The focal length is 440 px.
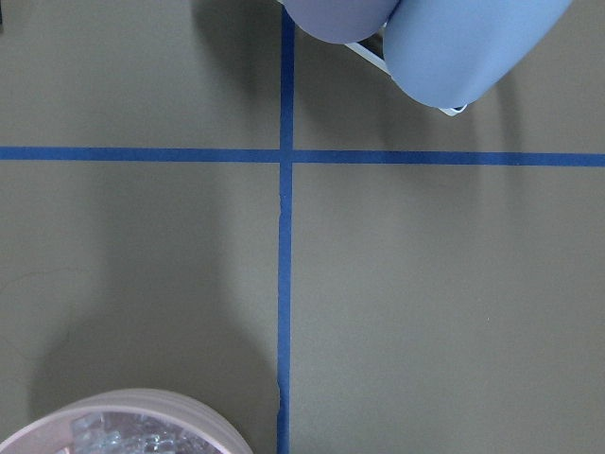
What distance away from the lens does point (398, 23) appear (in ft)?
0.829

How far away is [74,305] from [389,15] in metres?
0.314

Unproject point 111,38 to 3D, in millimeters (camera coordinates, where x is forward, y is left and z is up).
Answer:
(332, 147, 143)

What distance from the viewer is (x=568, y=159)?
34.4 cm

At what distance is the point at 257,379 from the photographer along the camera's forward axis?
0.352 m

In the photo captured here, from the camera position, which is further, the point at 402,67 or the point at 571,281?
the point at 571,281

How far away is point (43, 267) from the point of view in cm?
34.3

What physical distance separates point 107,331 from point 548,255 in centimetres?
35.7

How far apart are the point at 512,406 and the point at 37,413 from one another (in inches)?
15.20

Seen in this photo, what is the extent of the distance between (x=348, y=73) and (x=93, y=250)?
0.242 m

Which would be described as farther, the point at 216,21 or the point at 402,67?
the point at 216,21

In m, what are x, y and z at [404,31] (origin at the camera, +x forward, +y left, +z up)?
(0.247, -0.057, 0.110)

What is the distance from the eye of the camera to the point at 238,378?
0.352 meters

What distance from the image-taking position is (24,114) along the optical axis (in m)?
0.335

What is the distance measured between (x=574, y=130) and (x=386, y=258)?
0.587 ft

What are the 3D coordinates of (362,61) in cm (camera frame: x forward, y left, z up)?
(33.7, -4.5, 12.6)

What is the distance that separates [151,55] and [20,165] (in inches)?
5.25

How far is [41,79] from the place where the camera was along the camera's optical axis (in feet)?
1.094

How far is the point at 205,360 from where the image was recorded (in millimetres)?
351

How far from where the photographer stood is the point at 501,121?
34.2 cm

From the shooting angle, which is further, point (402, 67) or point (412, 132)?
point (412, 132)
